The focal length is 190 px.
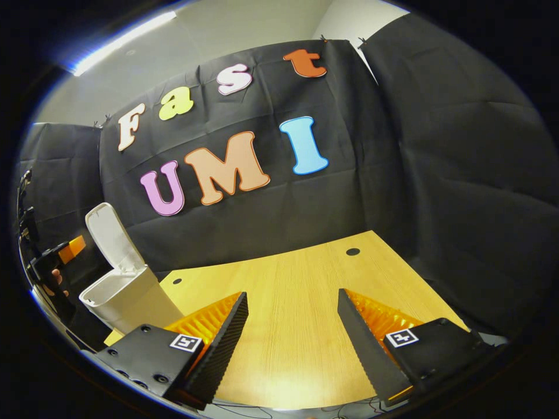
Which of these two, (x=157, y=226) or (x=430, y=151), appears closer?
(x=430, y=151)

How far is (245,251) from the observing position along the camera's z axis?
3.119 feet

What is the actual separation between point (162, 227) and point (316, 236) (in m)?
0.85

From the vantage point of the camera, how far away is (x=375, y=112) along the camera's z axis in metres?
0.77

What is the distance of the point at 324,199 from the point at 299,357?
0.74 metres

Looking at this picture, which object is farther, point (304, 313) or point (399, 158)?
point (399, 158)

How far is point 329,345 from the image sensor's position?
29.6cm

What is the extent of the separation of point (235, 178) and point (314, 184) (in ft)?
1.20

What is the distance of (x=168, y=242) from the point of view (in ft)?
3.16

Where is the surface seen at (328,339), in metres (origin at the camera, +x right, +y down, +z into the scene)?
(0.107, 0.318, 0.316)

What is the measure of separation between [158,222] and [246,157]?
0.64 m

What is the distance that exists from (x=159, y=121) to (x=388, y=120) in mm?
1199

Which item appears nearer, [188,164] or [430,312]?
[430,312]

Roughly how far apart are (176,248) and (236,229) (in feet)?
1.33

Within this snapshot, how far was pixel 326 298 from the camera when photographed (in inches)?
18.52

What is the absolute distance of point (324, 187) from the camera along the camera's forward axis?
867 mm

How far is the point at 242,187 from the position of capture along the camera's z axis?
894mm

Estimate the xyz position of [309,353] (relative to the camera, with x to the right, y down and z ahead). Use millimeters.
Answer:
(61, 337, 287)

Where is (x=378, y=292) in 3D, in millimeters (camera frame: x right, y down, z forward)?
(269, 249, 426)

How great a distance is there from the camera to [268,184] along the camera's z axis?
882 millimetres

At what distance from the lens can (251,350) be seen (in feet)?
1.07

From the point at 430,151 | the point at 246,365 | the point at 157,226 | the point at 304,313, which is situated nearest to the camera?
the point at 246,365

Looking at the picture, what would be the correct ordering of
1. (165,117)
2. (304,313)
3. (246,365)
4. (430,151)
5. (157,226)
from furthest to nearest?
(157,226)
(165,117)
(430,151)
(304,313)
(246,365)
